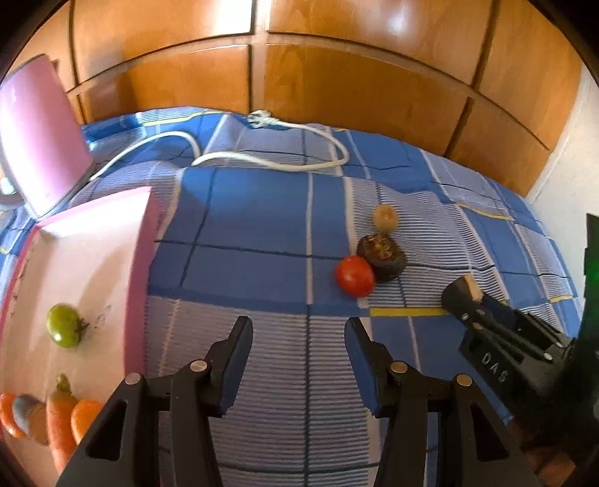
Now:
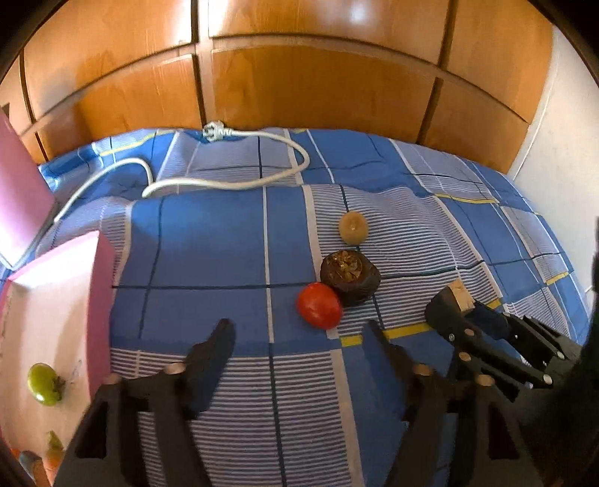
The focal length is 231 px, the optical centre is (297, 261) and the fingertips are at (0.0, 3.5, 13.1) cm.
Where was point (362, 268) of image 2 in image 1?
[393, 250]
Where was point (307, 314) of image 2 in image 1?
[344, 281]
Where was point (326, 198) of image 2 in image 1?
[363, 190]
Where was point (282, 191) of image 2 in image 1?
[325, 178]
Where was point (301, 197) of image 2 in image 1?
[341, 186]
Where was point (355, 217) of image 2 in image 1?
[388, 209]
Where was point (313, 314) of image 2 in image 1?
[349, 282]
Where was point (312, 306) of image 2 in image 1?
[349, 275]
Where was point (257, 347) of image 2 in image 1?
[295, 307]
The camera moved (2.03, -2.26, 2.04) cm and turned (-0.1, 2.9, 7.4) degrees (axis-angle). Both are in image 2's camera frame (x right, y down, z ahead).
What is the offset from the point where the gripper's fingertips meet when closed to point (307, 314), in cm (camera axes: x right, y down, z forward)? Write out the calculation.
In image 1: (344, 281)
Lens distortion: small
Without the rotation = (344, 281) rotated by (0.1, -2.9, -7.4) degrees = (334, 275)
Shift in y = 275 - 314 = -39 px
Pixels from centre = 275 - 261 = 14 px
Depth = (focal length * move down - pixels from centre * move ahead) / shift = (231 * (-2.26) - 14 * 2.04) / (-39) = (-522.06 - 28.56) / (-39) = -550.62 / (-39) = 14.1 cm
Right of the camera = (x - centre x) * depth / focal length = (307 - 297) * 14.1 / 231 = 0.6 cm
Down from the camera = (y - centre y) * depth / focal length = (314 - 261) * 14.1 / 231 = 3.2 cm
Offset = (right, down, depth) - fingertips = (0.6, 3.2, 14.1) - (0.0, 3.5, 13.1) = (0.6, -0.3, 1.0) cm
Between the fingers? maybe
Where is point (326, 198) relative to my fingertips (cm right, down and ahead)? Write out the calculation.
In image 1: (363, 190)
Lens distortion: too large to triangulate
Depth by eye ≈ 21.0 cm
Right of the camera ≈ 2.7 cm
Down from the camera ≈ -5.9 cm
Offset = (right, down, depth) - fingertips = (2.7, -5.9, 21.0) - (0.0, 3.5, 13.1) = (2.7, -9.4, 7.9) cm
Between the fingers? no
